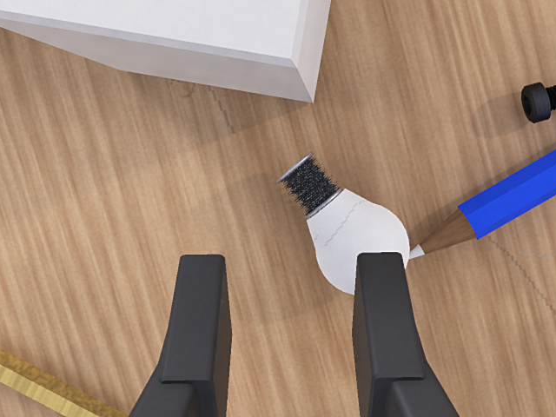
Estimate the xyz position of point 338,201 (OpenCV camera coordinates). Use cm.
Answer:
(1.4, -0.1, 15.9)

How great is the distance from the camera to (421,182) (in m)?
0.174

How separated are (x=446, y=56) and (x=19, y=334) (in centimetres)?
13.3

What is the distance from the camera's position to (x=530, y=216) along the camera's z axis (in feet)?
0.564

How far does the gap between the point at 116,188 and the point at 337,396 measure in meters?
0.079

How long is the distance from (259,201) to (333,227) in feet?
0.089

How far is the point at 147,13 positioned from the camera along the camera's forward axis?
97 mm

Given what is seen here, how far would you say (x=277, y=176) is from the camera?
6.94 inches

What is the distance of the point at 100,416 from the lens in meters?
0.178

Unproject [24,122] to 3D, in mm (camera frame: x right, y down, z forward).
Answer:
(-66, -22, 180)

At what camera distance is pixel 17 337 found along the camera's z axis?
186 millimetres

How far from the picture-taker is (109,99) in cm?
17.8

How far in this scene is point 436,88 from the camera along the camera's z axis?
6.74 inches

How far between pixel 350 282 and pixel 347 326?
0.98 inches

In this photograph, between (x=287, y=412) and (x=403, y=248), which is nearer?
(x=403, y=248)
